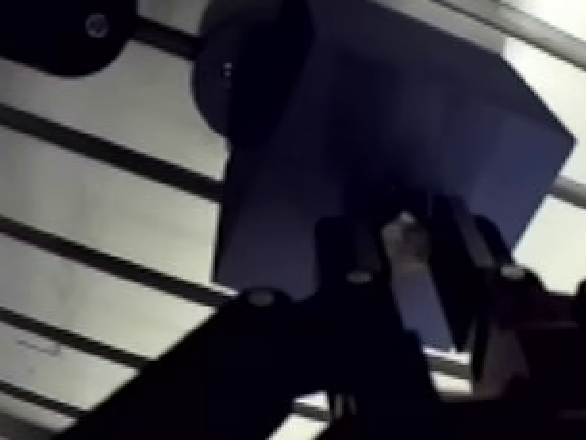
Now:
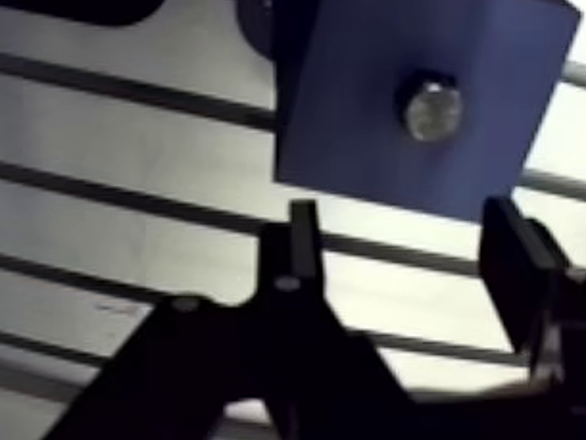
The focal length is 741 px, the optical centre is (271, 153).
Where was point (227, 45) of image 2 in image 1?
[179, 108]
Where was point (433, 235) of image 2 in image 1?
hidden
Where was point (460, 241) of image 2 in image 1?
hidden
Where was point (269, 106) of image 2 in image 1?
[216, 177]
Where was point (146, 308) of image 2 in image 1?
[69, 351]
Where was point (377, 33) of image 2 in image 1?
[338, 150]
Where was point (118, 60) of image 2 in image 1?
[62, 107]
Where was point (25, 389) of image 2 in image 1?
out of view
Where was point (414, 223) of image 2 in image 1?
hidden
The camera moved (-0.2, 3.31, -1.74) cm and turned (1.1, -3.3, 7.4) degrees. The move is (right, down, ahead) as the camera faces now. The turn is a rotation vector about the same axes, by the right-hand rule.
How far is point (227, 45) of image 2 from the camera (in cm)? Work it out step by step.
Same point in image 1: (179, 108)
Lens distortion: small
Without the rotation = (179, 108) rotated by (-1.1, 3.3, -7.4) degrees = (218, 132)
Shift in y = 132 - 45 = 87 px
Pixels from centre = 132 - 153 = -21 px
Depth = (focal length * move down - pixels from centre * move ahead) / shift = (741 * 3.31 - (-21) * (-1.74)) / 87 = (2452.71 - 36.54) / 87 = 2416.17 / 87 = 27.8 cm
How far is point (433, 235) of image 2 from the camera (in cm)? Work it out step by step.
Same point in image 1: hidden, so can't triangulate
Depth: about 31.5 cm
